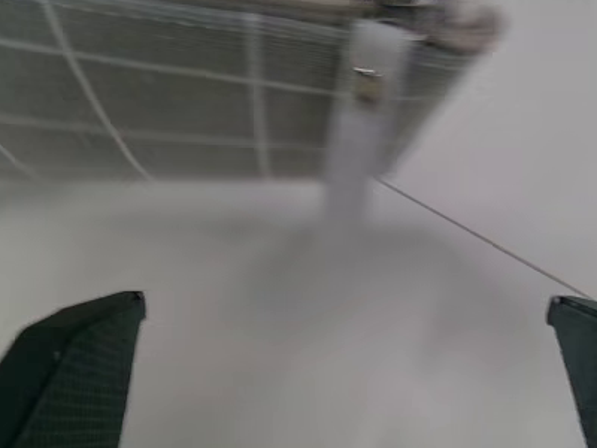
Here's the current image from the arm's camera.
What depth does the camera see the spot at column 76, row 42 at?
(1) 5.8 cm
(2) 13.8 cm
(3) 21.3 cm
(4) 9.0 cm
(2) 13.8 cm

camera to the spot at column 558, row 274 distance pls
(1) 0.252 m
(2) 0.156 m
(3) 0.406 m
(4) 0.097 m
(1) 0.252 m

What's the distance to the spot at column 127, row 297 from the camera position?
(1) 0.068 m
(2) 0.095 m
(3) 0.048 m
(2) 0.095 m

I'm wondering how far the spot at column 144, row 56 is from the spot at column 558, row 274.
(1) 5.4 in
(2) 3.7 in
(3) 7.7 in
(3) 7.7 in

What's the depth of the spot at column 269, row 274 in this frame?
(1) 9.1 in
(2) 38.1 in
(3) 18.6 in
(1) 9.1 in

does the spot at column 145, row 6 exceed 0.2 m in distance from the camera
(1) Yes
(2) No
(2) No

